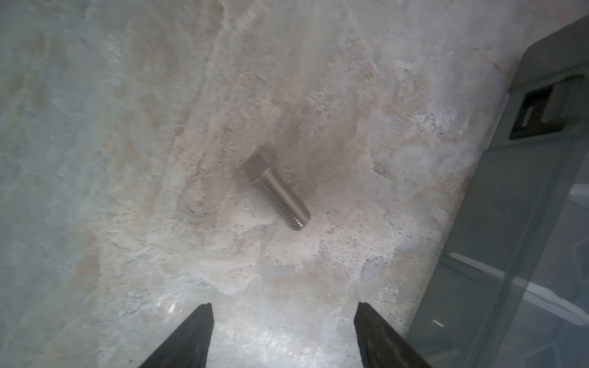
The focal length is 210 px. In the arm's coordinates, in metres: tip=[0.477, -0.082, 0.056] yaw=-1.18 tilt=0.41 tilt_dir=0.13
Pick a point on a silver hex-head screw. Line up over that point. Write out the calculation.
Silver hex-head screw: at (275, 191)
Where the gripper would land: (275, 271)
Error right in the image ~ -0.001 m
Error up in the image ~ 0.050 m
Image right, in the arm's axes = (cos(yaw), sin(yaw)) = (cos(-1.18), sin(-1.18)) = (0.381, -0.925)
Image up, in the arm's axes = (-sin(yaw), cos(yaw)) = (0.925, 0.381)
Move = error right * image right + error up * image up = -0.001 * (0.381, -0.925) + 0.050 * (0.925, 0.381) = (0.046, 0.020) m
Target = tip + move = (0.477, -0.082) + (0.046, 0.020) = (0.523, -0.062) m
Distance to move = sqrt(0.046**2 + 0.020**2) = 0.050 m
Lined up before moving (within 0.02 m)? 0.050 >= 0.02, so no
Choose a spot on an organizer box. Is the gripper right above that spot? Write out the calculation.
Organizer box: at (525, 223)
Where the gripper would land: (275, 271)
Error right in the image ~ 0.134 m
Error up in the image ~ 0.034 m
Image right, in the arm's axes = (cos(yaw), sin(yaw)) = (cos(-1.18), sin(-1.18)) = (0.381, -0.925)
Image up, in the arm's axes = (-sin(yaw), cos(yaw)) = (0.925, 0.381)
Move = error right * image right + error up * image up = 0.134 * (0.381, -0.925) + 0.034 * (0.925, 0.381) = (0.083, -0.111) m
Target = tip + move = (0.477, -0.082) + (0.083, -0.111) = (0.560, -0.193) m
Distance to move = sqrt(0.083**2 + (-0.111)**2) = 0.139 m
Lined up (within 0.02 m)? 0.139 >= 0.02, so no
